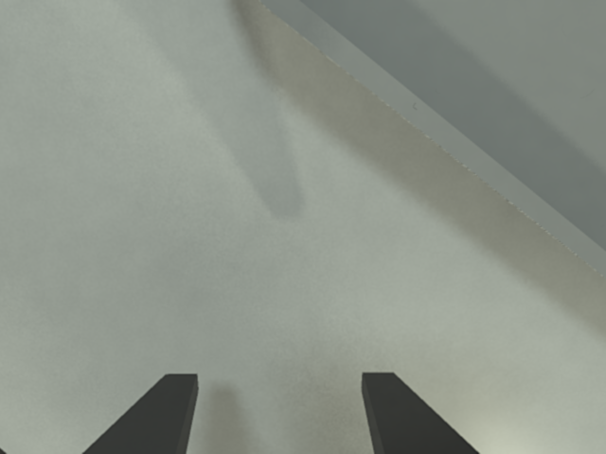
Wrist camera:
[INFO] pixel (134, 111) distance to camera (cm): 10
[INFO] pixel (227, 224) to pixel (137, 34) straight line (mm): 43
